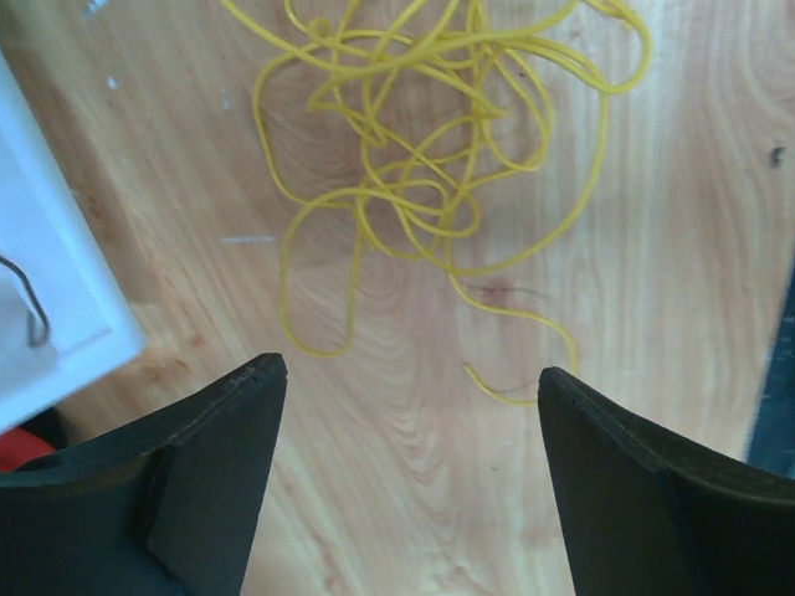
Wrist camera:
* **fingertips to the red cloth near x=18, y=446 along approach axis:** 0.028 m
* **TCP lateral offset to the red cloth:** left by 0.194 m
